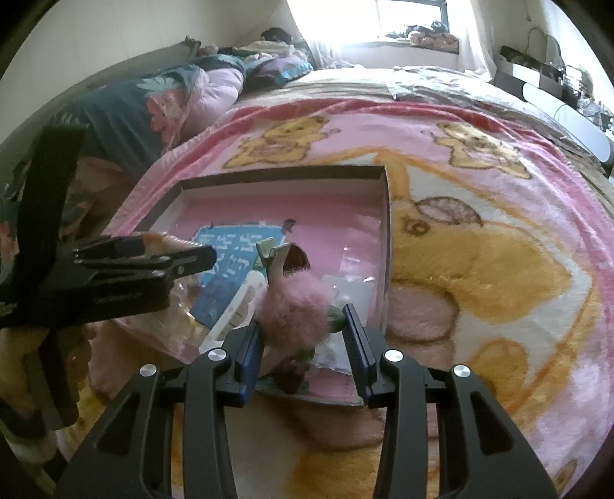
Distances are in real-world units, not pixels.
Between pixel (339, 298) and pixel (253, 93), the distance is 1.185 m.
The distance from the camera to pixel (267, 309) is 0.103 m.
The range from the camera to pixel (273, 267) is 0.117 m.
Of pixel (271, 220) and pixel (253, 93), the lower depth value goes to pixel (271, 220).
